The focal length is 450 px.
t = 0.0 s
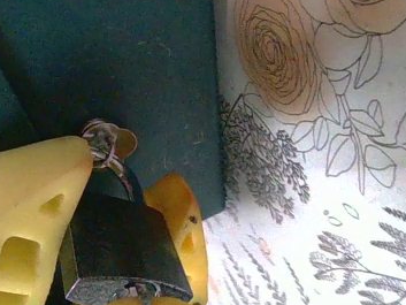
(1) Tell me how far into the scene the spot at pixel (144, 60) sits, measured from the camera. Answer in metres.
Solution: It's roughly 0.130 m from the lens.
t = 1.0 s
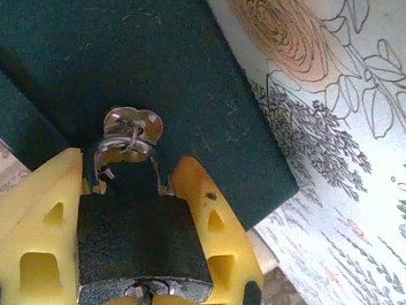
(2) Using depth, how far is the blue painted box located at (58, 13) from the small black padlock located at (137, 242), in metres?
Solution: I get 0.065 m.
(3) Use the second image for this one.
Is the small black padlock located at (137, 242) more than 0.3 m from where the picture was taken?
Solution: No
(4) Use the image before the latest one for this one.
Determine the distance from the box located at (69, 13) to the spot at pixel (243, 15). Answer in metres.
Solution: Roughly 0.050 m in a straight line.
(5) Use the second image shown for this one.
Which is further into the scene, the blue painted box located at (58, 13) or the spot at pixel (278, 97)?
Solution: That would be the spot at pixel (278, 97).
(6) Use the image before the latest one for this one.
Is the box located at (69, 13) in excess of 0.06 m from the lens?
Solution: Yes
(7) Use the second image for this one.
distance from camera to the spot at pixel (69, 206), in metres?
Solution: The spot at pixel (69, 206) sits about 0.108 m away.
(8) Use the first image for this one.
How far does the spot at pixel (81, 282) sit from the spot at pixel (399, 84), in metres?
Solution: It comes to 0.074 m.
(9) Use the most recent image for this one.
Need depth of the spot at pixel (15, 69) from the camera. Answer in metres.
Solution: I'd say 0.117 m.
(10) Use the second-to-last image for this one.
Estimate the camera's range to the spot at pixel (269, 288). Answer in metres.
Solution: It's roughly 0.199 m from the lens.
